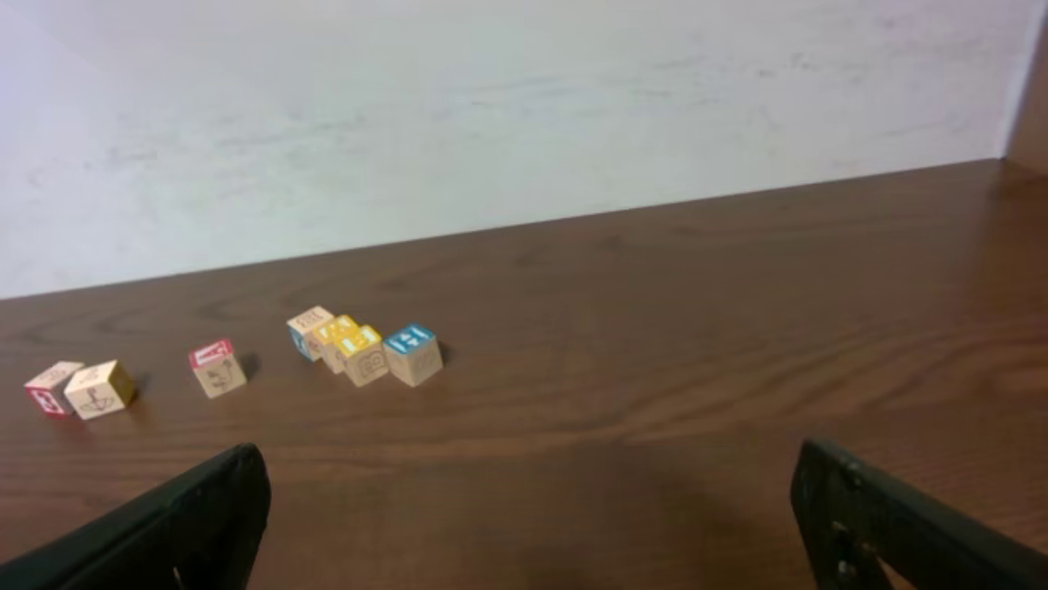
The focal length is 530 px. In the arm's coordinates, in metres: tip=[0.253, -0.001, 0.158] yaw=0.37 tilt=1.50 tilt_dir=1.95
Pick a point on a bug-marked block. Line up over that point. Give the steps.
Bug-marked block: pixel (413, 346)
Spot straight below the gripper: below the image
Offset right in the image ~ -0.100 m
Offset up in the image ~ 0.249 m
Image right, in the arm's axes = (cos(yaw), sin(yaw)) = (cos(0.37), sin(0.37)) = (0.932, 0.362)
Image up, in the arm's axes = (-sin(yaw), cos(yaw)) = (-0.362, 0.932)
Move = offset right * image right + offset up * image up = -0.100 * (0.932, 0.362) + 0.249 * (-0.362, 0.932) = (-0.183, 0.196) m
Goal = tip + move = (0.253, -0.001) + (-0.183, 0.196) = (0.070, 0.195) m
Length of the move = sqrt((-0.183)**2 + 0.196**2) = 0.268 m
Already lined up (within 0.02 m)? 0.268 >= 0.02, so no
